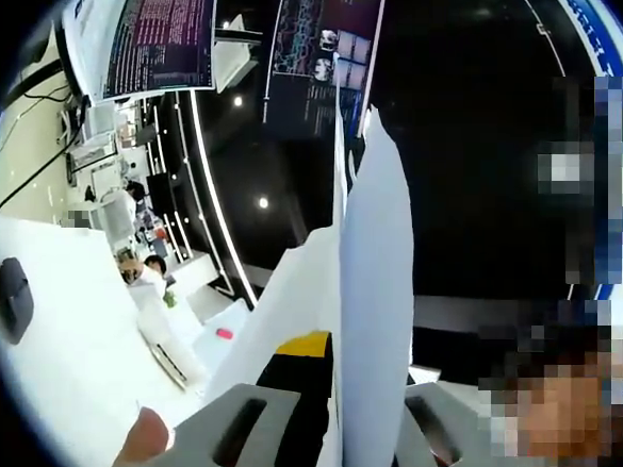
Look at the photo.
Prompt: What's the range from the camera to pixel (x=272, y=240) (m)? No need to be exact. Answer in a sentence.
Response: The distance between the lens and pixel (x=272, y=240) is 3.6 metres.

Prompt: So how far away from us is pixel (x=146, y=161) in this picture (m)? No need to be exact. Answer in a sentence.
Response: From the lens, pixel (x=146, y=161) is about 6.3 metres away.

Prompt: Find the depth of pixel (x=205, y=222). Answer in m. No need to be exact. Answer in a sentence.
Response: Relative to the camera, pixel (x=205, y=222) sits at a depth of 5.1 metres.

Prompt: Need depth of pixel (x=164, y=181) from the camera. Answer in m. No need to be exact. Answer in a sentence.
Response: Pixel (x=164, y=181) appears at a camera distance of 2.6 metres.

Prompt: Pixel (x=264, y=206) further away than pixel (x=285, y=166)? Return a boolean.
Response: True

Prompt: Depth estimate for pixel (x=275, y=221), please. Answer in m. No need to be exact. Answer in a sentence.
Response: Measured from the camera, pixel (x=275, y=221) is 3.4 metres away.

